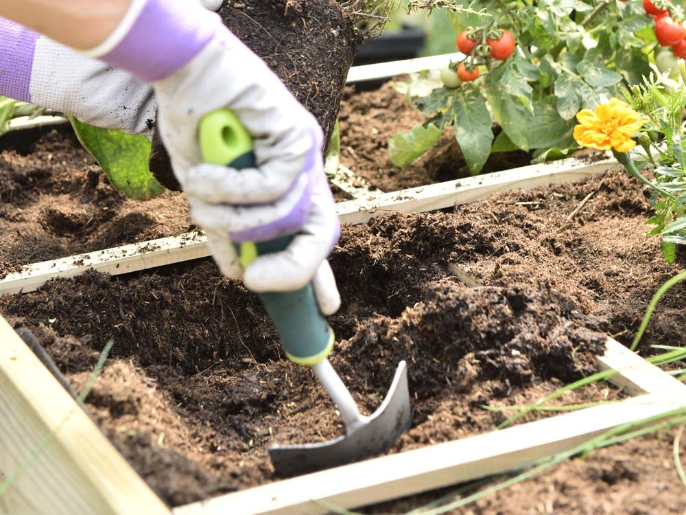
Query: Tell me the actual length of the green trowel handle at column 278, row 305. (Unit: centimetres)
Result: approx. 13.4 cm
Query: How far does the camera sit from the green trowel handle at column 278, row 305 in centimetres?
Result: approx. 59.1 cm
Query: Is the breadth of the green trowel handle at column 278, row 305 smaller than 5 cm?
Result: yes
